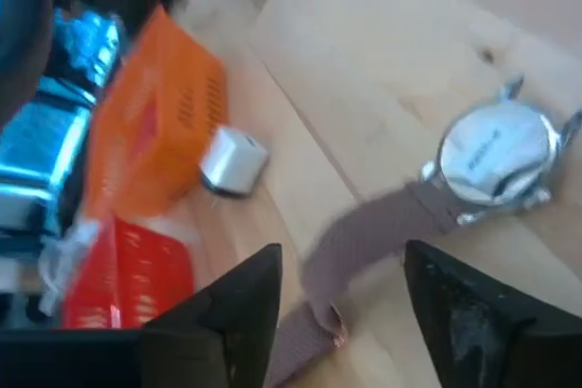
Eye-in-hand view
Prompt: What is the depth gap between the gripper fingertips and the mauve woven strap, along the approach direction only?
Response: That'd be 2.0 cm.

Prompt: Determine whether the gripper is lined up with the mauve woven strap to a tolerance of 5 cm.
Response: yes

Prompt: How deep is the white charger relative to the fingertips, in the gripper's pointing direction?
Response: The white charger: 9.7 cm.

Prompt: Tool tip moves 4 cm along its heading. Still short of the red basket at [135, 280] afterwards?
Response: yes

Prompt: Tell me the horizontal and vertical moves to align the end effector with the white charger.
Response: Jog 5.6 cm to the left and 0.9 cm up.

Prompt: What side-to-side motion aligns the claw with the red basket?
Response: Something like 12.0 cm to the left.

